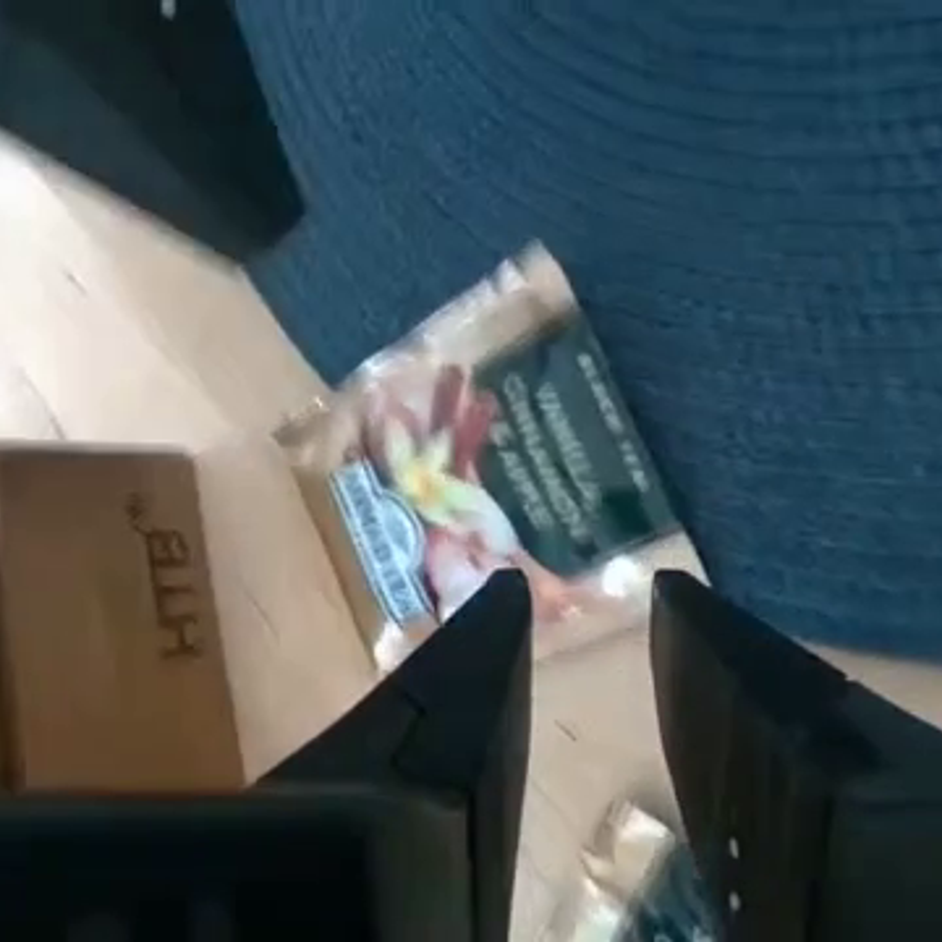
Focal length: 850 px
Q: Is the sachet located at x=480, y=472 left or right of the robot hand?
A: left
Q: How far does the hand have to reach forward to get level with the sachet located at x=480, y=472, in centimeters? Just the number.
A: 5.5
